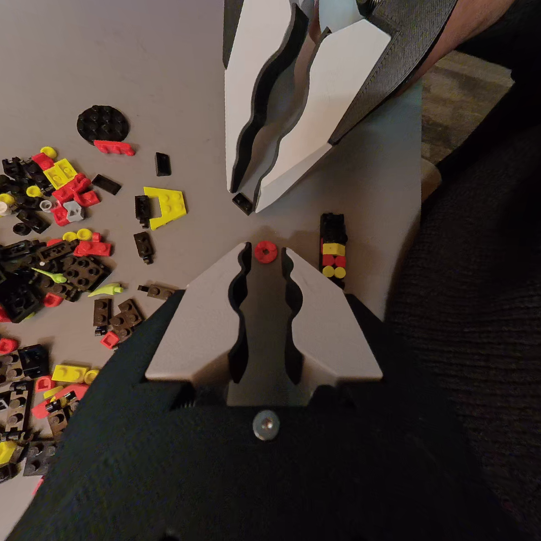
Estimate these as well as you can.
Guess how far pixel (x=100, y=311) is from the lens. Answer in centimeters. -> 13.7 cm.
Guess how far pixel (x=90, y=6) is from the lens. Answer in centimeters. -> 18.2 cm.
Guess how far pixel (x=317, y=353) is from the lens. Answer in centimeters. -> 7.0 cm.
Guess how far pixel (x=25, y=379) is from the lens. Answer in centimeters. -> 12.7 cm.
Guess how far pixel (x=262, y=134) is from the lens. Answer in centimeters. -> 18.1 cm.
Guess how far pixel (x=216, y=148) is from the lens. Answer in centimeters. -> 17.3 cm.
